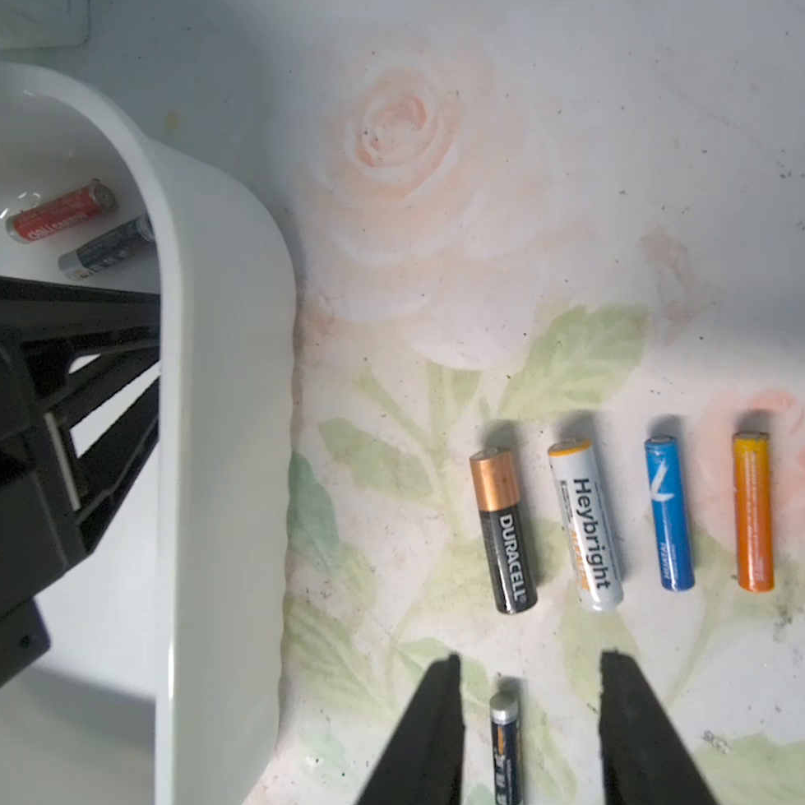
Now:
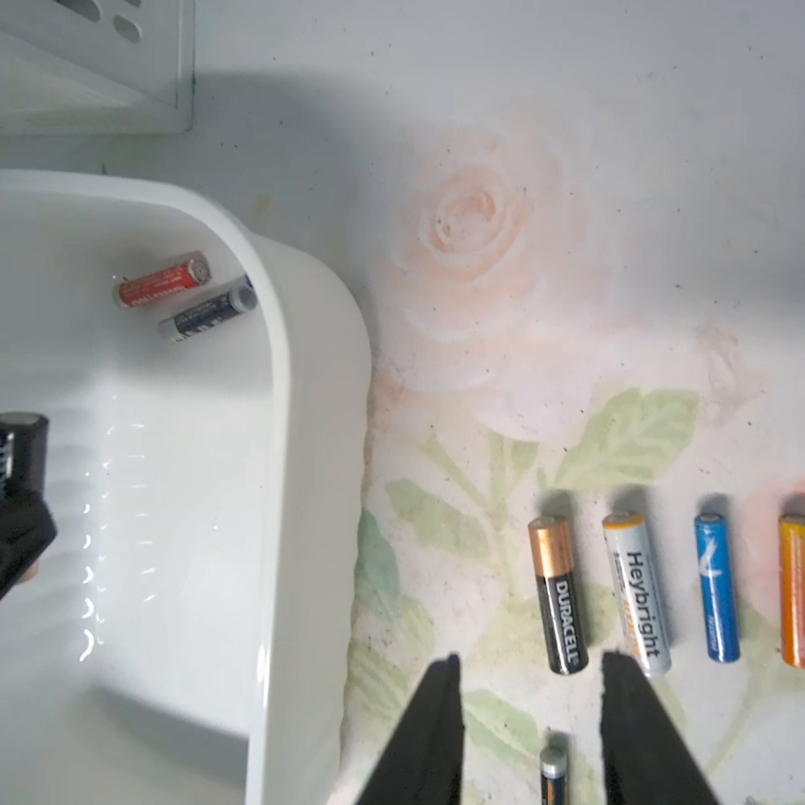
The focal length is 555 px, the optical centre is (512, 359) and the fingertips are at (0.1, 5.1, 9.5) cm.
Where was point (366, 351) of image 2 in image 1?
[289, 279]
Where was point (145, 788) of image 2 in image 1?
[59, 765]
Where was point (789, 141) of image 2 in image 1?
[738, 28]
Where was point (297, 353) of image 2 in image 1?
[192, 267]
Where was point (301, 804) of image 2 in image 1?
[231, 769]
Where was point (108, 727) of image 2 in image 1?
[17, 697]
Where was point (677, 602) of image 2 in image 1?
[628, 532]
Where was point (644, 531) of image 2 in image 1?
[592, 458]
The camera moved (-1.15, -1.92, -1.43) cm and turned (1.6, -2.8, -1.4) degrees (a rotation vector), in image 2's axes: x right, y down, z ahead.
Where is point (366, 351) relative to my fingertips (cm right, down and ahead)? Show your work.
In image 1: (289, 279)
Lens distortion: small
With the camera's turn undone = (289, 279) rotated by (-1.6, 2.8, 1.4) degrees = (322, 291)
Parallax in y = 291 - 351 = -60 px
Pixels from centre = 291 - 359 = -68 px
Depth = (focal length * move down - pixels from centre * move ahead) / parallax = (555 * (-1.92) - (-68) * (-1.43)) / (-60) = (-1065.6 - 97.24) / (-60) = -1162.84 / (-60) = 19.4 cm
Right of the camera = (x - centre x) * depth / focal length = (366 - 512) * 19.4 / 555 = -5.1 cm
Down from the camera = (y - centre y) * depth / focal length = (351 - 359) * 19.4 / 555 = -0.3 cm
Offset = (right, down, depth) - fingertips = (-5.1, -0.3, 19.4) - (0.1, 5.1, 9.5) = (-5.2, -5.4, 9.9) cm
If I closed now, would that point be between the fingertips? no
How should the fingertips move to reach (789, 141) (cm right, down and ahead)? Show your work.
In image 1: (738, 28)
Lens distortion: small
With the camera's turn undone = (738, 28) rotated by (-1.6, 2.8, 1.4) degrees = (774, 48)
Parallax in y = 48 - 141 = -93 px
Pixels from centre = 48 - 359 = -311 px
Depth = (focal length * move down - pixels from centre * move ahead) / parallax = (555 * (-1.92) - (-311) * (-1.43)) / (-93) = (-1065.6 - 444.73) / (-93) = -1510.33 / (-93) = 16.2 cm
Right of the camera ≈ 8.1 cm
Down from the camera ≈ -6.0 cm
Offset = (right, down, depth) - fingertips = (8.1, -6.0, 16.2) - (0.1, 5.1, 9.5) = (8.0, -11.1, 6.7) cm
If I closed now, would that point be between the fingertips? no
